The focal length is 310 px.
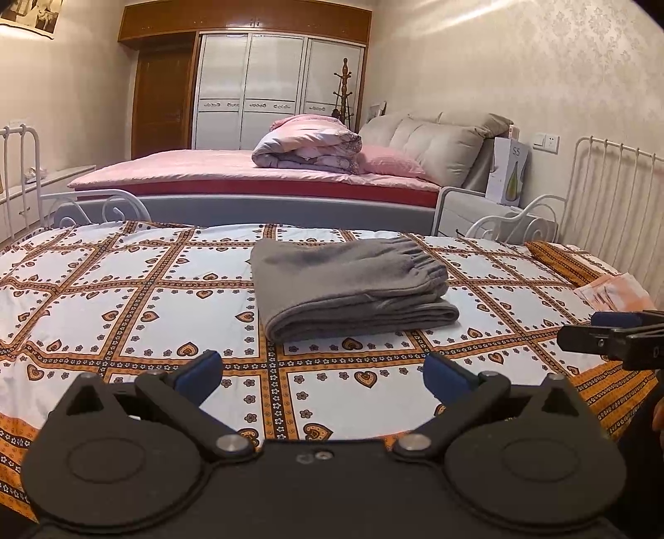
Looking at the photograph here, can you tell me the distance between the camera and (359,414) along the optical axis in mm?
280

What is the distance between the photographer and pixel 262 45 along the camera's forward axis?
10.012ft

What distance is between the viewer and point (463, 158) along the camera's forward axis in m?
1.422

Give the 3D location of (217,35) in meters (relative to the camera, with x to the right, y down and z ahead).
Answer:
(-1.371, -3.196, 2.848)

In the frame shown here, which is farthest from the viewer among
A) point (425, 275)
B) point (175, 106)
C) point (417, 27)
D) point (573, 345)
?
point (175, 106)

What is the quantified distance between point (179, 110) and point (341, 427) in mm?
4417

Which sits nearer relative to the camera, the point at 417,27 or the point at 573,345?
the point at 573,345

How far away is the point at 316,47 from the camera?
3177 mm

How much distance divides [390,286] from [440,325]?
0.331 ft

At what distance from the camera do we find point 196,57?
2.936 metres

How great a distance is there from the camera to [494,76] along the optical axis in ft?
4.432

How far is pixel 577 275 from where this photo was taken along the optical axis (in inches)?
27.82

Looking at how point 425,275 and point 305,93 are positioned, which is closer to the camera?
point 425,275

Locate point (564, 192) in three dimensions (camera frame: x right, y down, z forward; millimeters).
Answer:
(1075, -402, 1027)

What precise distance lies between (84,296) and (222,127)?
3752 millimetres

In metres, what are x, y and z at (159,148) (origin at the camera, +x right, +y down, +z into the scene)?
(-2.259, -1.851, 3.536)

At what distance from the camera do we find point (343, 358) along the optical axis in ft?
1.163

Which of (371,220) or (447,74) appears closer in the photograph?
(371,220)

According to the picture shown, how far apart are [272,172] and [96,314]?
3.696 ft

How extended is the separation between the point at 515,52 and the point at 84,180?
95.12 inches

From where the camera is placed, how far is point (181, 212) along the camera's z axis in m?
1.189

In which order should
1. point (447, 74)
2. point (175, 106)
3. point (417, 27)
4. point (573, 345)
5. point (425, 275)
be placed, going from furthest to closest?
point (175, 106), point (417, 27), point (447, 74), point (425, 275), point (573, 345)

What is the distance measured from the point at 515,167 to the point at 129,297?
160.1cm
